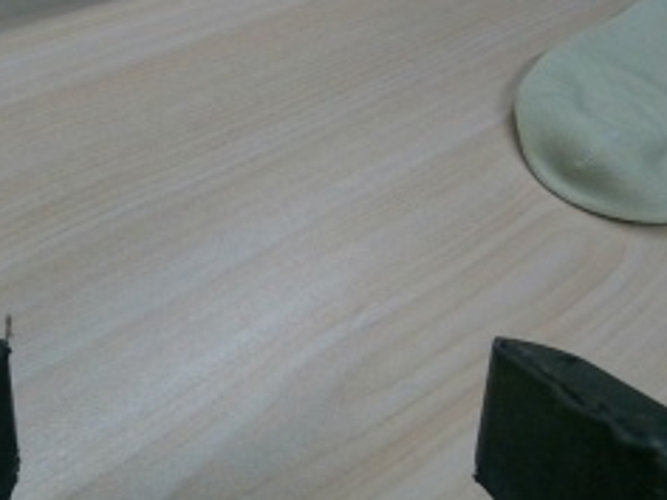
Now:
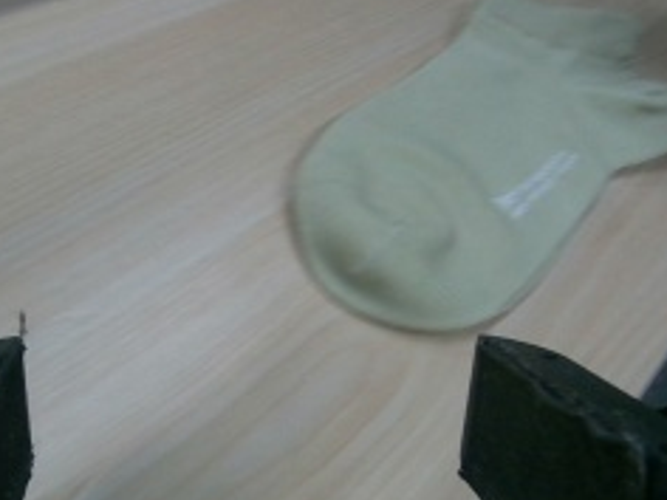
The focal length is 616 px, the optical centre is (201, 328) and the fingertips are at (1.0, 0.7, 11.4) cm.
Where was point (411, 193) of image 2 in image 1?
[621, 112]
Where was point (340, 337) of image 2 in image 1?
[562, 222]
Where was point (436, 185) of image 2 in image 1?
[644, 106]
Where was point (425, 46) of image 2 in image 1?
out of view
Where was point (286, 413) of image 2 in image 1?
[521, 274]
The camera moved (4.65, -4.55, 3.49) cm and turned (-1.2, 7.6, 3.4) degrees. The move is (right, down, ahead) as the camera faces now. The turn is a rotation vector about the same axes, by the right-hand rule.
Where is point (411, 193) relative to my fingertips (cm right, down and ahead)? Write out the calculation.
In image 1: (621, 112)
Lens distortion: small
Without the rotation = (621, 112) rotated by (1.2, -7.6, -3.4) degrees = (501, 93)
Parallax in y = 93 - 193 = -100 px
Pixels from centre = 93 - 328 = -235 px
Depth = (focal length * move down - pixels from centre * move ahead) / parallax = (616 * (-4.55) - (-235) * 3.49) / (-100) = (-2802.8 - (-820.15)) / (-100) = -1982.65 / (-100) = 19.8 cm
Right of the camera = (x - centre x) * depth / focal length = (411 - 201) * 19.8 / 616 = 6.8 cm
Down from the camera = (y - centre y) * depth / focal length = (193 - 328) * 19.8 / 616 = -4.3 cm
Offset = (right, down, depth) - fingertips = (6.8, -4.3, 19.8) - (1.0, 0.7, 11.4) = (5.8, -5.0, 8.4) cm
Would closing now pinch that exact spot? no
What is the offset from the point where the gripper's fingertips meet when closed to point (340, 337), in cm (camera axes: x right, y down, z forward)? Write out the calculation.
In image 1: (562, 222)
Lens distortion: small
Without the rotation = (562, 222) rotated by (1.2, -7.6, -3.4) degrees = (454, 198)
Parallax in y = 198 - 337 = -139 px
Pixels from centre = 198 - 328 = -130 px
Depth = (focal length * move down - pixels from centre * move ahead) / parallax = (616 * (-4.55) - (-130) * 3.49) / (-139) = (-2802.8 - (-453.7)) / (-139) = -2349.1 / (-139) = 16.9 cm
Right of the camera = (x - centre x) * depth / focal length = (340 - 201) * 16.9 / 616 = 3.8 cm
Down from the camera = (y - centre y) * depth / focal length = (337 - 328) * 16.9 / 616 = 0.2 cm
Offset = (right, down, depth) - fingertips = (3.8, 0.2, 16.9) - (1.0, 0.7, 11.4) = (2.8, -0.5, 5.5) cm
Would closing now pinch that exact spot? no
